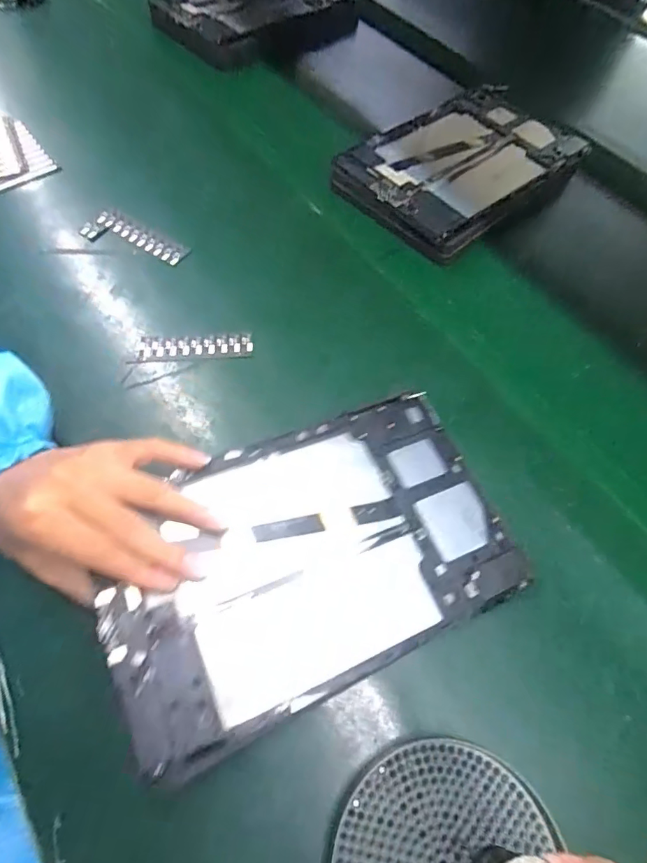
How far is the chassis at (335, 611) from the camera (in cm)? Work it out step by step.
Endpoints: (106, 665), (464, 462)
Actual size ≈ 24.8 cm
Size in the image = √((464 − 106)² + (665 − 462)²) = 412 px
Focal length ≈ 480 px
Distance from the camera = focal length × actual size / size in the image = 480 × 24.8 / 412 = 28.9 cm
